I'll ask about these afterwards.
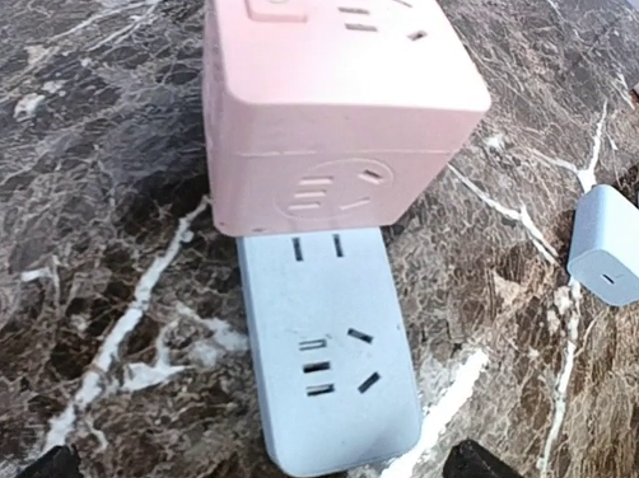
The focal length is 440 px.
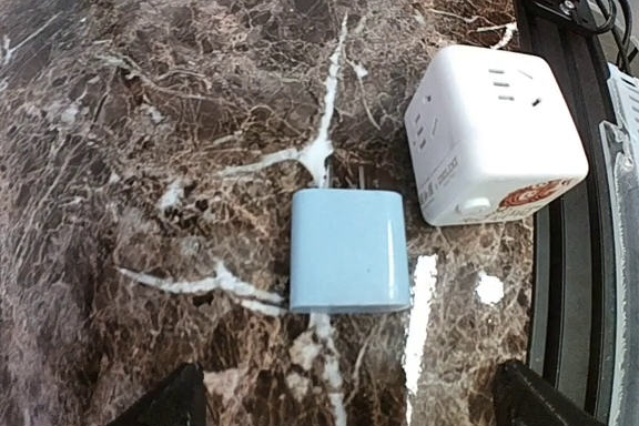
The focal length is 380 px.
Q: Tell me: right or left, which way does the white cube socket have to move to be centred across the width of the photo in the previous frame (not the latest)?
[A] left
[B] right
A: [A] left
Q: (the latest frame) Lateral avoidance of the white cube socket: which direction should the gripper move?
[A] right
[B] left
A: [B] left
